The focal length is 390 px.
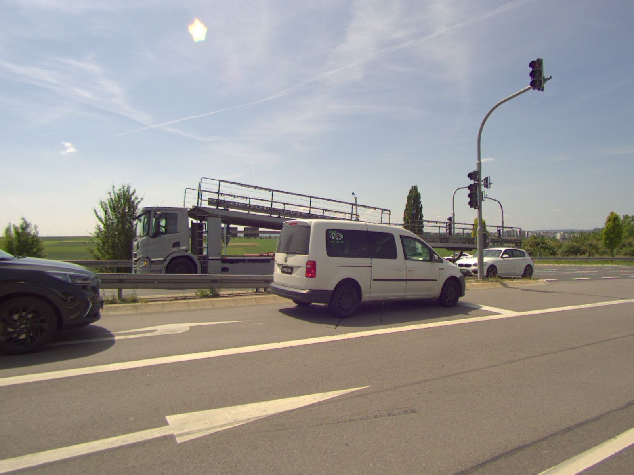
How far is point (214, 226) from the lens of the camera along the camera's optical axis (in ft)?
55.3

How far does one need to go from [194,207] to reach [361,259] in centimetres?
851

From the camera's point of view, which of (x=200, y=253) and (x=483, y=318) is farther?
(x=200, y=253)

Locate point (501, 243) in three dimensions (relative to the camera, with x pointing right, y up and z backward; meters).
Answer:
(11.01, -0.33, -23.69)

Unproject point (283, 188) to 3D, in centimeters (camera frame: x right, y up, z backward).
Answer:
(-140, 195, -1603)

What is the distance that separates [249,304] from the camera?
829 cm

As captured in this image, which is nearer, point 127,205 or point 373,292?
point 373,292

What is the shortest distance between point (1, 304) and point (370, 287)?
231 inches

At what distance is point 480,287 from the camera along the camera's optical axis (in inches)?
478

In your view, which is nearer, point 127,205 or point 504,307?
point 504,307

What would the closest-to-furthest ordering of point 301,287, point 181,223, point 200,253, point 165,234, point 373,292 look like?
point 301,287 → point 373,292 → point 165,234 → point 200,253 → point 181,223

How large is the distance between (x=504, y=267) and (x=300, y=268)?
13977 millimetres

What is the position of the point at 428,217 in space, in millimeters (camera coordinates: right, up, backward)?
(5795, 988, -20459)

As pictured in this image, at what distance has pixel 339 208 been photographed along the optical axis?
2048 cm

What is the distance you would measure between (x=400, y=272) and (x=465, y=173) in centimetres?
724

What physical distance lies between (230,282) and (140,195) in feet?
63.2

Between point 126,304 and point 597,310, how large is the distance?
9.90 m

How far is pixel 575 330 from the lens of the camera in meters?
6.65

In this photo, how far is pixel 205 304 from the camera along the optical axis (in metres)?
8.22

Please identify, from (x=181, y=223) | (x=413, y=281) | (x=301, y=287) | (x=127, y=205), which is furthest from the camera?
(x=127, y=205)

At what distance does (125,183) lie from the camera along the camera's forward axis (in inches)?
933

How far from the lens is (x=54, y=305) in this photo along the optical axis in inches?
194

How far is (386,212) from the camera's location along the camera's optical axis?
19.0m
